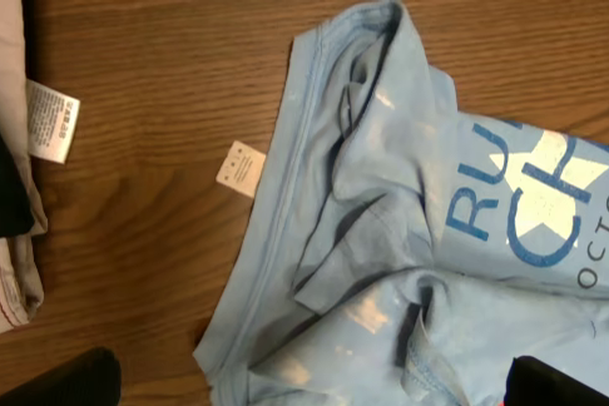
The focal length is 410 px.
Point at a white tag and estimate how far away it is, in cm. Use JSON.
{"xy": [54, 107], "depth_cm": 21.7}
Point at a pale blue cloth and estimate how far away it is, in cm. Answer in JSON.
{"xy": [469, 239], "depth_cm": 26.1}
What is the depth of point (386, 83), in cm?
21.6
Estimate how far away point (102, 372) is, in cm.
8.8
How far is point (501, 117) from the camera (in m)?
0.259
